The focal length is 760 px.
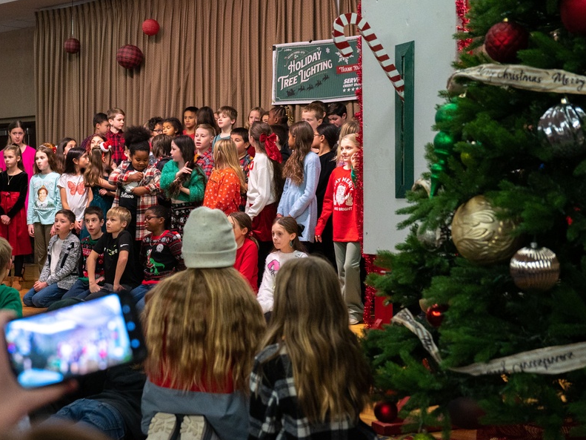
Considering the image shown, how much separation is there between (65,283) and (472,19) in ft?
15.9

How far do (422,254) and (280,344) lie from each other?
2.24 ft

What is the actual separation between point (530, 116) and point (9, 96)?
11.8m

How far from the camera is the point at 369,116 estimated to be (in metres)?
4.15

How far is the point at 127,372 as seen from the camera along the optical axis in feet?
11.6

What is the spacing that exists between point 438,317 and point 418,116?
149 cm

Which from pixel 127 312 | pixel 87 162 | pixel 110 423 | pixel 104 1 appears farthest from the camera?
pixel 104 1

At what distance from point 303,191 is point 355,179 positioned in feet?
3.66

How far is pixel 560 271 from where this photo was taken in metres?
2.23

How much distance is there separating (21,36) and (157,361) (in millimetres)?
10988

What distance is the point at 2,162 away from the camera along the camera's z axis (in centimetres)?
931

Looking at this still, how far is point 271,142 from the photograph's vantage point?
6.44 meters

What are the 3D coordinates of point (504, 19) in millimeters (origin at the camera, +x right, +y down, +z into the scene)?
(671, -636, 2434)

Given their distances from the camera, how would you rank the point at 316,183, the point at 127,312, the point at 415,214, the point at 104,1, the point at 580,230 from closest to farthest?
the point at 127,312 < the point at 580,230 < the point at 415,214 < the point at 316,183 < the point at 104,1

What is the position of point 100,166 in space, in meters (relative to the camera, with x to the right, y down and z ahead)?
(-1.86, -0.52, 7.34)

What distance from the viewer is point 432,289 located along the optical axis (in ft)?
7.71

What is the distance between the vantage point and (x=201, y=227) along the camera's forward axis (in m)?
2.83

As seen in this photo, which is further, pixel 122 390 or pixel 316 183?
pixel 316 183

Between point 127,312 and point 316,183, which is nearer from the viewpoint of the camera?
point 127,312

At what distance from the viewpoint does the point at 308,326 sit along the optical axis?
7.34 feet

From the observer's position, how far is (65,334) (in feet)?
3.50

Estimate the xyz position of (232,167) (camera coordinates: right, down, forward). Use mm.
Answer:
(-473, -410, 5931)

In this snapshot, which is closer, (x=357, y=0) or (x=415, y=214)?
(x=415, y=214)
